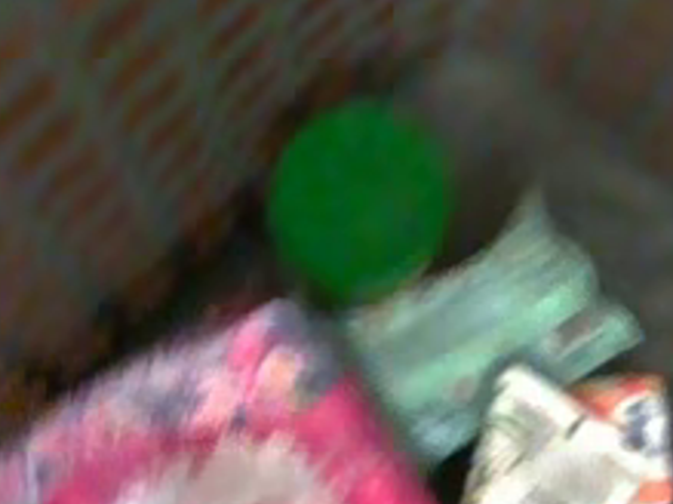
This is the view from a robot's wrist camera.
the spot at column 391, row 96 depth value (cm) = 46.6
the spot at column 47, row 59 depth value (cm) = 25.6
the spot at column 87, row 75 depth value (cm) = 27.3
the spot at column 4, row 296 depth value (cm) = 32.6
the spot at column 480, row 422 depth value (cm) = 39.9
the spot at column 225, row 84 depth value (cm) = 33.0
